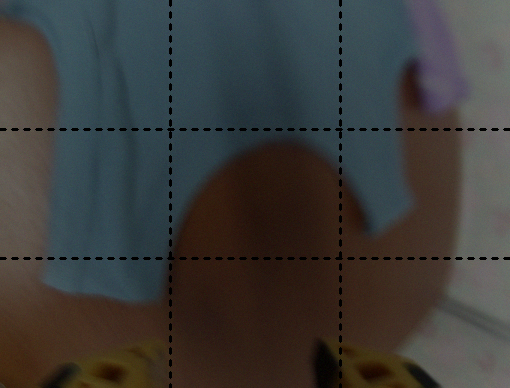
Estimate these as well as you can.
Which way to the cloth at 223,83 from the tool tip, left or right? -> Left
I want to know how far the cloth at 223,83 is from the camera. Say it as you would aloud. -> Fourteen centimetres
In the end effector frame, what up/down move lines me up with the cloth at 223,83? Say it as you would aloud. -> Up nine centimetres
